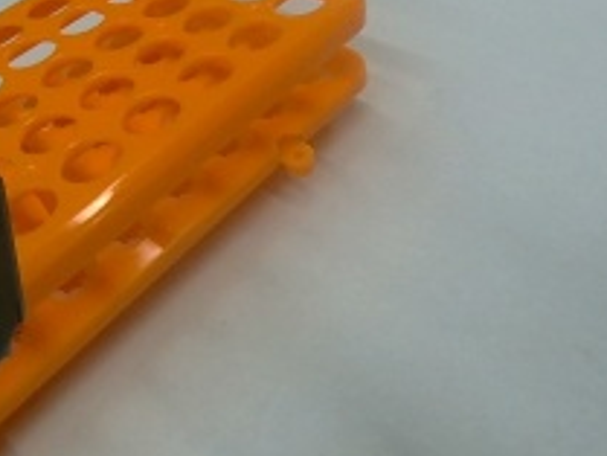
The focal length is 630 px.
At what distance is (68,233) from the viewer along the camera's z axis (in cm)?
15.7

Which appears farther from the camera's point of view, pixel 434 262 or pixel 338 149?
pixel 338 149

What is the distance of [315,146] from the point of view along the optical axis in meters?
0.233

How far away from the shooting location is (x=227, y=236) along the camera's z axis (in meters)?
0.210

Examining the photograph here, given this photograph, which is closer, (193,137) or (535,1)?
(193,137)

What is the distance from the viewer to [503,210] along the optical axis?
0.202 m

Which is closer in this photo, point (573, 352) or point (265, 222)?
point (573, 352)

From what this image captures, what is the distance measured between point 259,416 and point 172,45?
0.122 metres

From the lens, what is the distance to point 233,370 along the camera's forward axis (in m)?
0.178

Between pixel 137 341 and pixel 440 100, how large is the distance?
0.141 meters

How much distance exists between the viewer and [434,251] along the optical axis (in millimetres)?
195

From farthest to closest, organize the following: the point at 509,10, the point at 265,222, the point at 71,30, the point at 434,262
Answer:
1. the point at 509,10
2. the point at 71,30
3. the point at 265,222
4. the point at 434,262

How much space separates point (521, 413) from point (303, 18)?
133mm

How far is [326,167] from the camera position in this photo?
225mm

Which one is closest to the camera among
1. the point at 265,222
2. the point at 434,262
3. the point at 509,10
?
the point at 434,262

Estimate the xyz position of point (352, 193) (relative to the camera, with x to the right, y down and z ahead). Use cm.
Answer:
(1.7, -1.2, 21.6)

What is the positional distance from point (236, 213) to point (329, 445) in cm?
8.7

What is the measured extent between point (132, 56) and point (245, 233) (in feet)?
0.228

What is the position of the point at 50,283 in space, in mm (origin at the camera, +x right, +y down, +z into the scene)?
(-63, 14, 156)

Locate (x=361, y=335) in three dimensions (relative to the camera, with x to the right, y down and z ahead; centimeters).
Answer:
(1.6, 3.0, 17.9)

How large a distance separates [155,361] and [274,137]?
80mm

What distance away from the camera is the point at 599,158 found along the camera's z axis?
210mm

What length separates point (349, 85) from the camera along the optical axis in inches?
8.82
